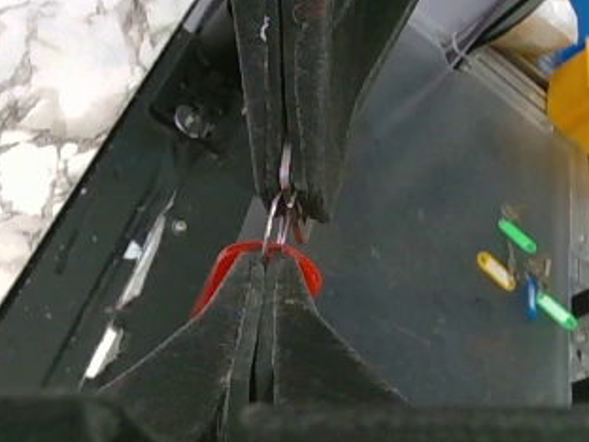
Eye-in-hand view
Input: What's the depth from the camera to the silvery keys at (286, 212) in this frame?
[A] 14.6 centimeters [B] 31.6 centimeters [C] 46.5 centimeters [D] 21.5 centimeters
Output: [A]
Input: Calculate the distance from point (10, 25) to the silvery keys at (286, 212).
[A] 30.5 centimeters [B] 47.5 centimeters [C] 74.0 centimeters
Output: [B]
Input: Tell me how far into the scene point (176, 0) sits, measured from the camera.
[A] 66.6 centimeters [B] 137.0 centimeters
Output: [A]
